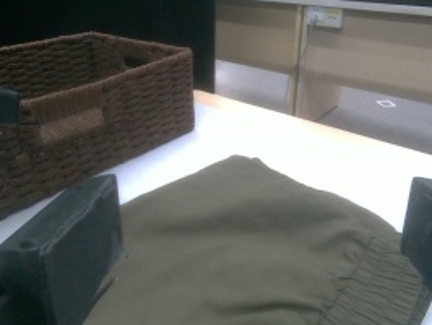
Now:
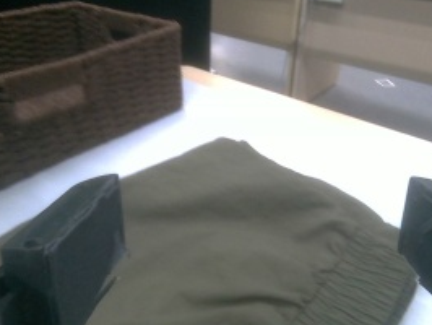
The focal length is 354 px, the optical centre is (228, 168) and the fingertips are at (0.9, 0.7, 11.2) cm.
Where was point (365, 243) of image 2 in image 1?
[381, 251]
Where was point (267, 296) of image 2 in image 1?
[288, 303]
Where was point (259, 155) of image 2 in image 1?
[271, 170]
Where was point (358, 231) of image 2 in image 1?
[373, 240]
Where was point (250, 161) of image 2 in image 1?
[264, 176]
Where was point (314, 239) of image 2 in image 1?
[330, 248]
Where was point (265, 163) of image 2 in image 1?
[278, 177]
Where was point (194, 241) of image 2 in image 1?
[213, 253]
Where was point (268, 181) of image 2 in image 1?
[283, 194]
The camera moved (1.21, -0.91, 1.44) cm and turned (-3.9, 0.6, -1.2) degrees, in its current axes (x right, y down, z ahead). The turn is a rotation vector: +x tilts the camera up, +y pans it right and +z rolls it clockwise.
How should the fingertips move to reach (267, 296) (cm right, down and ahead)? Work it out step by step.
Same point in image 1: (288, 303)
Lens distortion: small
With the camera's turn undone = (288, 303) rotated by (3.9, -0.6, 1.2) degrees = (280, 277)
Shift in y = 277 - 296 = -19 px
Pixels from centre = 277 - 168 = 109 px
Depth = (focal length * move down - pixels from centre * move ahead) / shift = (354 * (-0.91) - 109 * 1.44) / (-19) = (-322.14 - 156.96) / (-19) = -479.1 / (-19) = 25.2 cm
Right of the camera = (x - centre x) * depth / focal length = (267 - 228) * 25.2 / 354 = 2.8 cm
Down from the camera = (y - centre y) * depth / focal length = (296 - 168) * 25.2 / 354 = 9.1 cm
From the fingertips = (right, down, depth) - fingertips = (2.8, 9.1, 25.2) - (0.9, 0.7, 11.2) = (1.9, 8.4, 14.0) cm
Would closing now pinch that exact spot? no
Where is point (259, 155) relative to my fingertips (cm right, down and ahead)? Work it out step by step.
Same point in image 1: (271, 170)
Lens distortion: small
With the camera's turn undone = (271, 170) rotated by (3.9, -0.6, 1.2) degrees = (268, 147)
Shift in x = 268 - 259 = 9 px, too small to triangulate
Depth by eye: about 38.0 cm
Right of the camera = (x - centre x) * depth / focal length = (259 - 228) * 38.0 / 354 = 3.3 cm
Down from the camera = (y - centre y) * depth / focal length = (155 - 168) * 38.0 / 354 = -1.4 cm
From the fingertips = (right, down, depth) - fingertips = (3.3, -1.4, 38.0) - (0.9, 0.7, 11.2) = (2.4, -2.1, 26.8) cm
Would closing now pinch that exact spot? no
